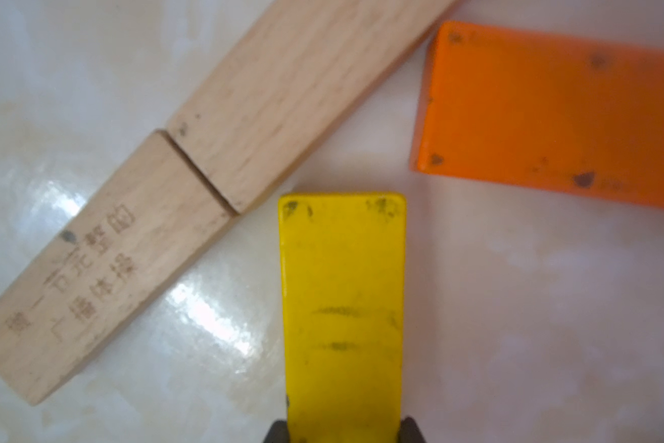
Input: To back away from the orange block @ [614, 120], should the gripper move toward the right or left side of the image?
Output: Left
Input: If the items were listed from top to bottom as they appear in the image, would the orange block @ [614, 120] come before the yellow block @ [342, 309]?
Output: Yes
